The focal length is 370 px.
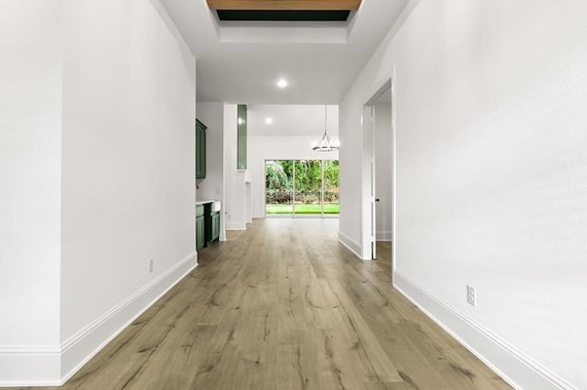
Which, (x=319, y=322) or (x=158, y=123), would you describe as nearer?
(x=319, y=322)

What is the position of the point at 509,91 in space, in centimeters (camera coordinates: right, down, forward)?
(109, -52, 184)

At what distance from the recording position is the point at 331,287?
3649mm

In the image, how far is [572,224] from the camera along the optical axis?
147 centimetres

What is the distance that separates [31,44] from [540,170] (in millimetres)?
2494

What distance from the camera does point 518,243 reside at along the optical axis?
178 centimetres

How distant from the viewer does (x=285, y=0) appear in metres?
3.36

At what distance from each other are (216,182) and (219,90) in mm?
1721

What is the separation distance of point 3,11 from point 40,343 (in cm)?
165

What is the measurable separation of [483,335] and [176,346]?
5.91 feet

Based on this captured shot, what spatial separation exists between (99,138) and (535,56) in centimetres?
234

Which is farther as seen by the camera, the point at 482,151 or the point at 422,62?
the point at 422,62

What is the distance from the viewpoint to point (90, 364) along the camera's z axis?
2.01 m

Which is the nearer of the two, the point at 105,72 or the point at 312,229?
the point at 105,72

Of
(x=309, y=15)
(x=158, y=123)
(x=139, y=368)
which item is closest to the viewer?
(x=139, y=368)

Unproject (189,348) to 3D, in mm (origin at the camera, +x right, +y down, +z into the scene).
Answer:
(-629, 930, 2229)

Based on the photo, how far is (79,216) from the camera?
1.98 metres

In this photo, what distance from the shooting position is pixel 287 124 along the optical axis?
11.9m

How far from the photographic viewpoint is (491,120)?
199 centimetres

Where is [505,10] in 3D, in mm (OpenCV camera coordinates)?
(1087, -948, 1867)

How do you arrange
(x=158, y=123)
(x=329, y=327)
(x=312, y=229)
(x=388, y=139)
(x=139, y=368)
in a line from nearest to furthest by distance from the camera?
(x=139, y=368) < (x=329, y=327) < (x=158, y=123) < (x=388, y=139) < (x=312, y=229)

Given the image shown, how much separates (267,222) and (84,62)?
9.52 m

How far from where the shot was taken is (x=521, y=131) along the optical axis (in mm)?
1747
